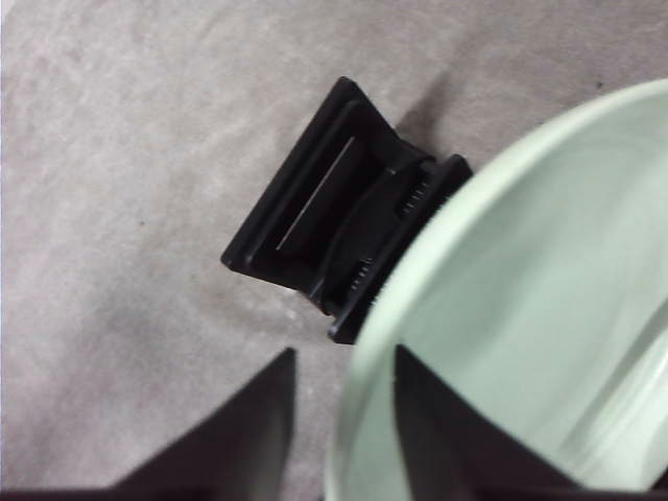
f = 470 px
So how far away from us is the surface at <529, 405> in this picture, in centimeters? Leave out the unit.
18.0
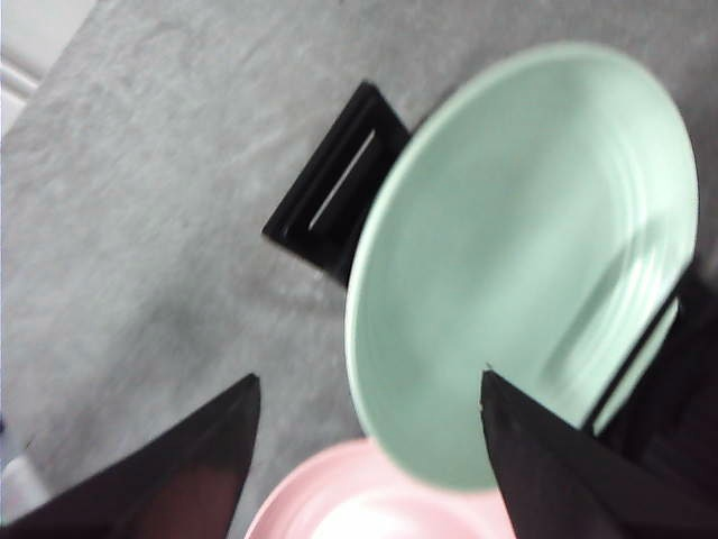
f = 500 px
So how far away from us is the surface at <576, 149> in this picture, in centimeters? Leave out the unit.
23.1
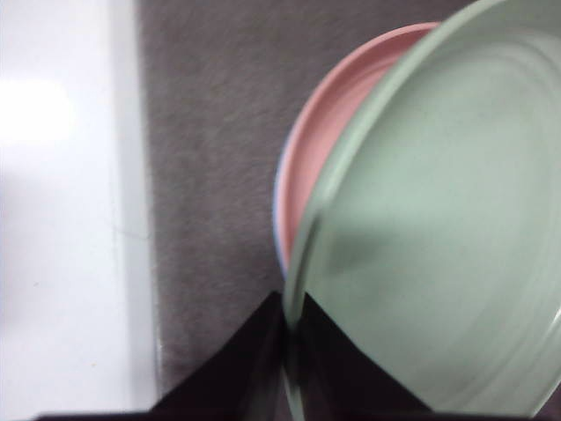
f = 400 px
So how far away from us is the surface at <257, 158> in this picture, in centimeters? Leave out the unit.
23.2
